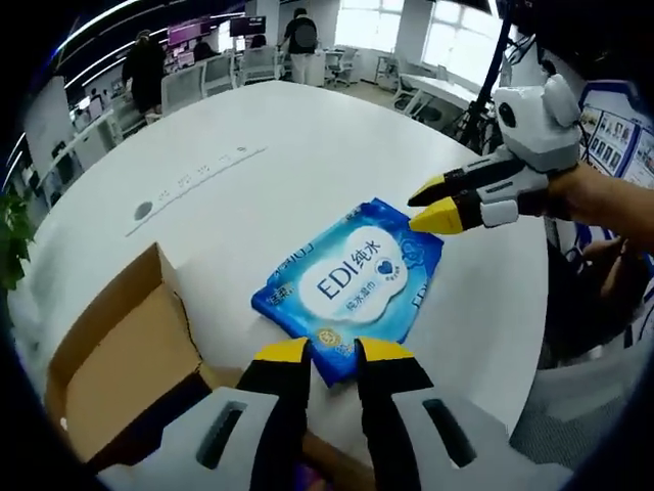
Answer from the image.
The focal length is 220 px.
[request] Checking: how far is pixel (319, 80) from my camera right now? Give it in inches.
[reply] 117.7 inches
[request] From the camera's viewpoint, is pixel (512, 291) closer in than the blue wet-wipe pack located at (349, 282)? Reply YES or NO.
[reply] NO
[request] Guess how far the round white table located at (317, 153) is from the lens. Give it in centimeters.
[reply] 35.6 centimeters
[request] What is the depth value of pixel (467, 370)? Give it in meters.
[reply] 0.164 meters
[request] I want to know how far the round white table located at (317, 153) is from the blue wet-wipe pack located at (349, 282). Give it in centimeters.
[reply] 26.1 centimeters
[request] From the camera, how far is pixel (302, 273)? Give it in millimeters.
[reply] 182 millimeters
